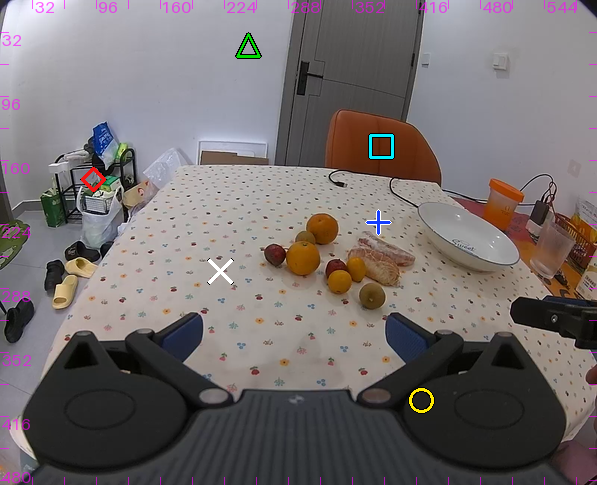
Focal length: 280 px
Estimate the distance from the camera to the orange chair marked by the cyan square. 33.4 inches.
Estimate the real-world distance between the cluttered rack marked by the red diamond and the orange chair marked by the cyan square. 68.3 inches.
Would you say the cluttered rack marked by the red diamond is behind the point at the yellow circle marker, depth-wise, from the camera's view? Yes.
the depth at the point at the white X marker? 11.6 inches.
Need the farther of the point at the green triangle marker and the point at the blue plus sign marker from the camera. The point at the green triangle marker.
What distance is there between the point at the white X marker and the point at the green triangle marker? 65.5 inches.
